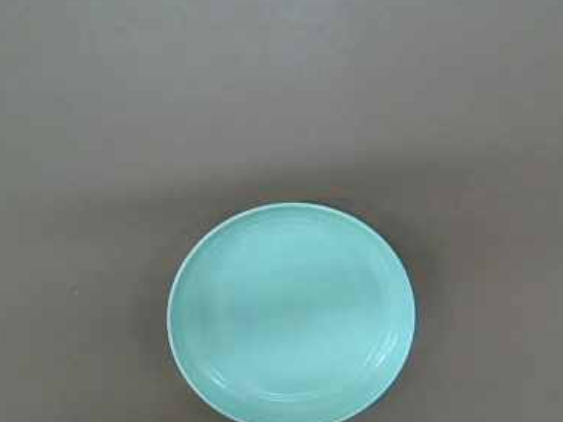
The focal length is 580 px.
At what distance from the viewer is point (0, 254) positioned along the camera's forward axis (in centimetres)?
46.7

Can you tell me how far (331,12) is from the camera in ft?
1.423

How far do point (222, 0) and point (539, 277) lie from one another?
1.108 ft

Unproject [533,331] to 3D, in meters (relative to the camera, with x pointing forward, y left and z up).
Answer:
(0.491, -0.220, -0.105)

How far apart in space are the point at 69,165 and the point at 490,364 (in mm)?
386

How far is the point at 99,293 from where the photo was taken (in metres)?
0.476

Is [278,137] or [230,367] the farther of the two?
[230,367]

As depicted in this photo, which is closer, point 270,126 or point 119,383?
point 270,126

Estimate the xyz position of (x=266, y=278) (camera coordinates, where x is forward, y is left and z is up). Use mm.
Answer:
(472, 12, -55)

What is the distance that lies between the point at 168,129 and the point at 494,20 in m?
0.260

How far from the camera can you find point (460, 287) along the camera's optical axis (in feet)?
1.579

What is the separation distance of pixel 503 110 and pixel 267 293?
237 mm

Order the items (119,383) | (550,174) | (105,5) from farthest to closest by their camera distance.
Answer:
(119,383), (550,174), (105,5)

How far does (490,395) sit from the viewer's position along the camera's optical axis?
1.653ft

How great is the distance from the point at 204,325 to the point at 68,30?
0.804ft

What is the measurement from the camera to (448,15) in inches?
17.16

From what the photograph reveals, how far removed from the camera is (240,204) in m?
0.464

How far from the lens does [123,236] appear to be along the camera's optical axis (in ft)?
1.530

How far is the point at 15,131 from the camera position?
0.447 metres

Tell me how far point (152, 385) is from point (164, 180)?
0.577ft

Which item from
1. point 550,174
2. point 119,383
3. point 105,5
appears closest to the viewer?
point 105,5

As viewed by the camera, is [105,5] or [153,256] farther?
[153,256]

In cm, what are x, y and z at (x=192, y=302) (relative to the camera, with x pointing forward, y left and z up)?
(46.9, 7.1, -7.4)
